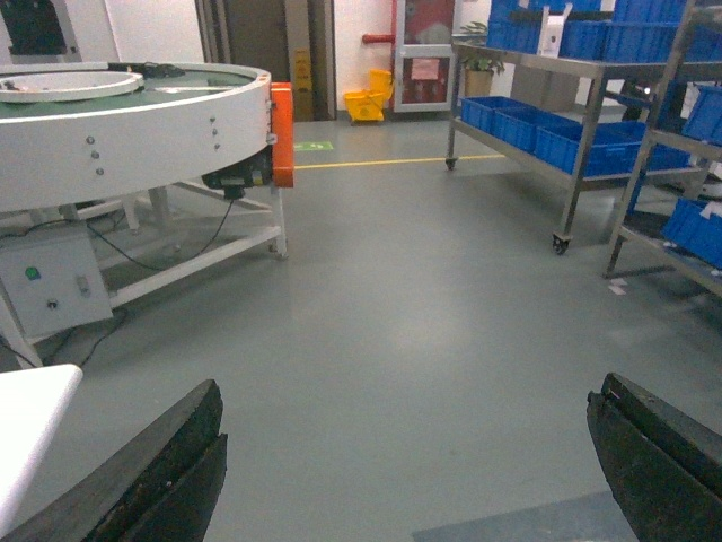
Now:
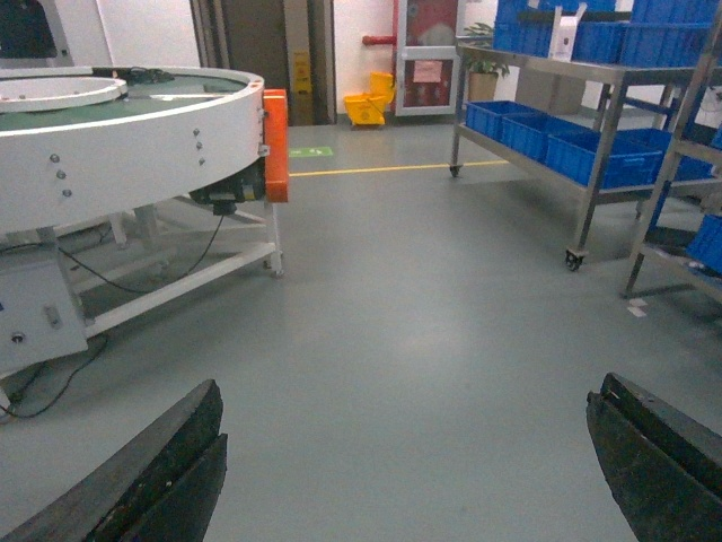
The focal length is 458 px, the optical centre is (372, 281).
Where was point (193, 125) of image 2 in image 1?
[209, 113]
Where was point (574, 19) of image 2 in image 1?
[561, 18]
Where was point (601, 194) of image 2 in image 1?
[585, 181]
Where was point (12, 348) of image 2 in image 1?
[47, 313]
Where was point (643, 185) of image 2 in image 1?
[624, 173]
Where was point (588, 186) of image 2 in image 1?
[573, 174]
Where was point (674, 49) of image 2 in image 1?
[650, 46]
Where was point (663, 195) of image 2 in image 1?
[640, 182]
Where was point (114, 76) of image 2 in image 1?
[129, 70]
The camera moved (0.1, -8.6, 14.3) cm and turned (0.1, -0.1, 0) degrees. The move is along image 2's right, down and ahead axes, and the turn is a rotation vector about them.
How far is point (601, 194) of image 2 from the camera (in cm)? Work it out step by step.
Match in image 1: (585, 181)
Lens distortion: small
Corrected for the turn = (585, 181) rotated by (-0.1, 0.1, 0) degrees = (586, 182)
Parallax in x = 586 - 601 = -15 px
Pixels from centre = 586 - 372 = 214 px
Depth = (focal length * move right - pixels from centre * move ahead) / parallax = (458 * 0.1 - 214 * 14.3) / (-15) = (45.8 - 3060.2) / (-15) = -3014.4 / (-15) = 201.0 cm
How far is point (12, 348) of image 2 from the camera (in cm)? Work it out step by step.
Match in image 1: (47, 313)
Lens distortion: small
Corrected for the turn = (47, 313) rotated by (-0.1, 0.1, 0) degrees = (48, 314)
Parallax in x = 48 - 12 = 36 px
Pixels from centre = 48 - 372 = -324 px
Depth = (focal length * move right - pixels from centre * move ahead) / parallax = (458 * 0.1 - (-324) * 14.3) / 36 = (45.8 - (-4633.2)) / 36 = 4679 / 36 = 130.0 cm
